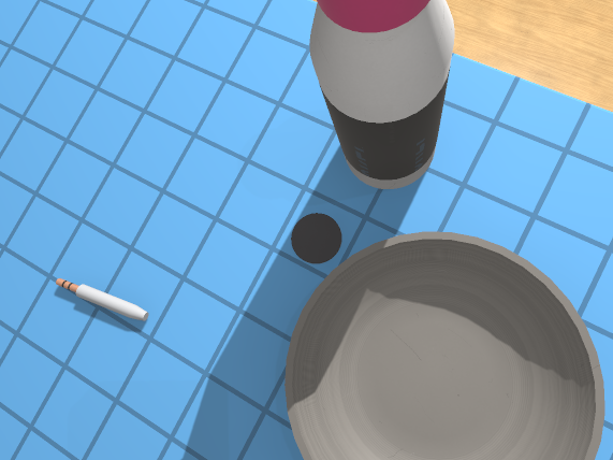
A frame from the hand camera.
The straight-line distance between the bottle located at <383, 70> and the coin located at <316, 238> is 4.3 inches.
The coin located at <316, 238> sits 8.9 inches from the camera.
Of the bottle located at <383, 70> and the plug located at <105, 300>, the one in front from the camera's view is the bottle.
Measured from the camera, the bowl located at <443, 373> is 8.0 inches away.
From the lens, point <361, 102> is about 5.6 inches away.
The scene depth at point <27, 44> is 11.1 inches.
The 3D distance between the bowl located at <443, 373> and point <476, 67> comes to 5.5 inches.
